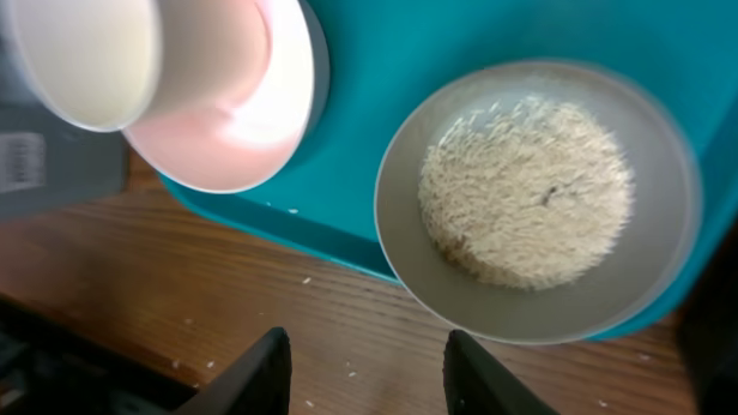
> Report the depth value at the point at [513, 394]. Tell me briefly.
Estimated at 2.5 in.
> How much more distant than the point at [336, 107] is the point at [121, 349]? Tell me briefly.
Approximately 5.2 in.
> Measure the straight-line distance from the point at [513, 394] to the point at [121, 349]. Tell me briefly.
15.4 in or so.
